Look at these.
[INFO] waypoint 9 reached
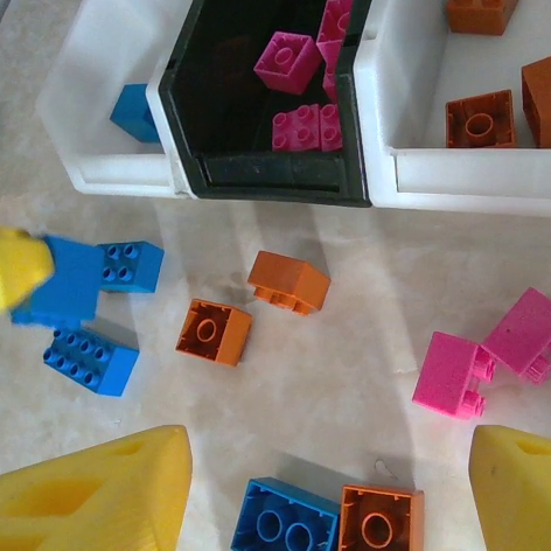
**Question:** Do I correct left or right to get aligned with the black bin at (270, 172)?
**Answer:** left

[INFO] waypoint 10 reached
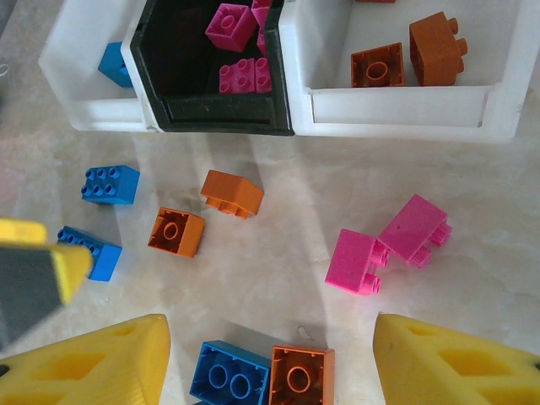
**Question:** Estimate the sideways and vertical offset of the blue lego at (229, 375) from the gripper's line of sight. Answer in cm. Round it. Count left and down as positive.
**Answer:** (+2, +10)

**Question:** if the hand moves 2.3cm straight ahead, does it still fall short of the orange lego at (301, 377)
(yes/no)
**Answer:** Yes.

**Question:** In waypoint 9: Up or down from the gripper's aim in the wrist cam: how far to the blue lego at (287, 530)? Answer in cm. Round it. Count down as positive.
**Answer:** +12

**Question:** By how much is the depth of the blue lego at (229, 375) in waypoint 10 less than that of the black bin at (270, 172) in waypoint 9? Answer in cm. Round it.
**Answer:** 6

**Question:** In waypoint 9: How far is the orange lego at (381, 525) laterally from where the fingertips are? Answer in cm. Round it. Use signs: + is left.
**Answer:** -2

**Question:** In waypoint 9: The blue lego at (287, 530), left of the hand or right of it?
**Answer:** left

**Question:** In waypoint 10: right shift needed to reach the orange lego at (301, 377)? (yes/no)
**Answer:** Yes.

